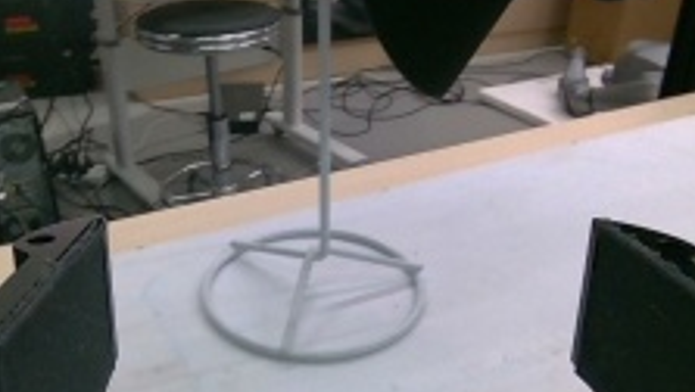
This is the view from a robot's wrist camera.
the surface at [285, 20] to the surface at [169, 88] dist (feet) = 2.7
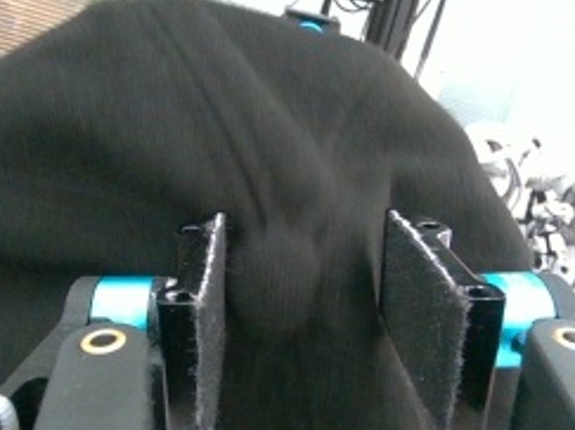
the surface at [509, 12] to the surface at [561, 81] dist (feet) = 1.8
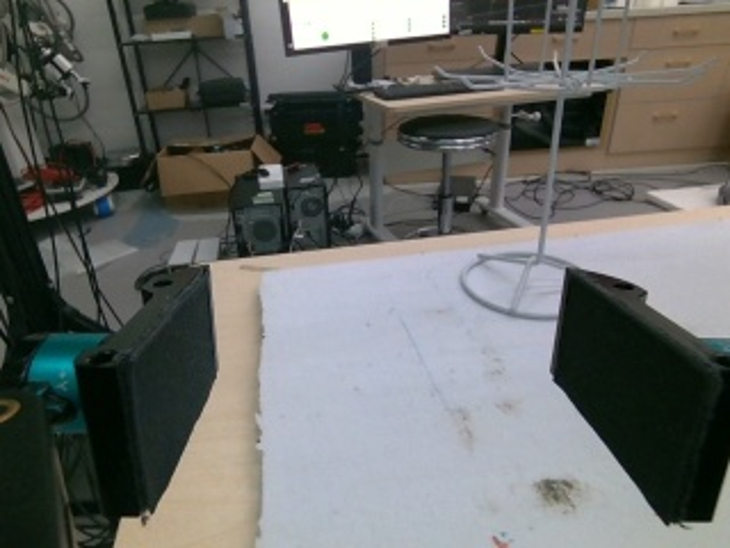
the surface at [361, 135] to the surface at [343, 103] dist (feet) = 0.7
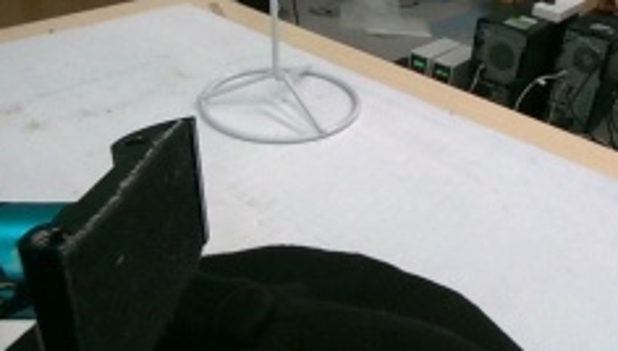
the surface at [527, 45] to the surface at [511, 244] dist (feet) = 4.4
